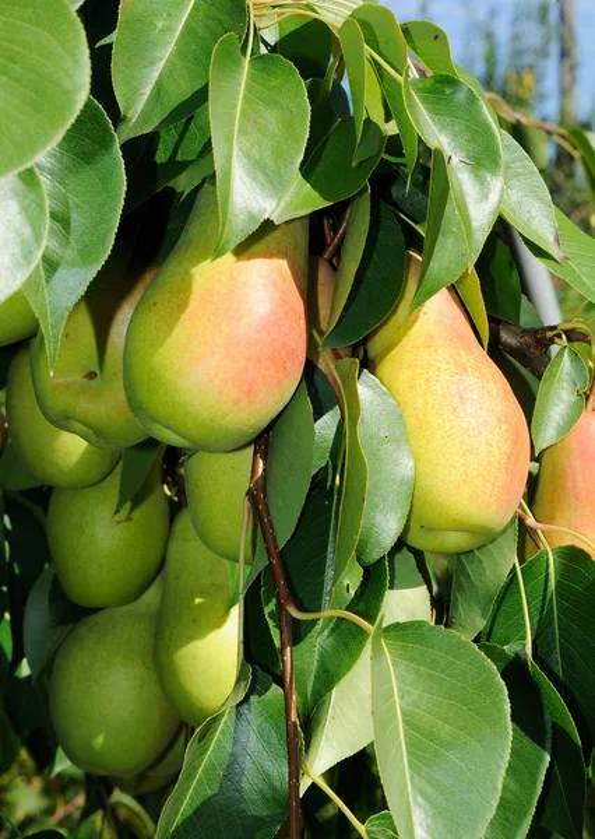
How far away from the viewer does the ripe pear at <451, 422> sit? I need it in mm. 631 mm
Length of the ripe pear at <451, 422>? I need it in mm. 118 mm
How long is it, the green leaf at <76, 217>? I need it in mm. 86 mm
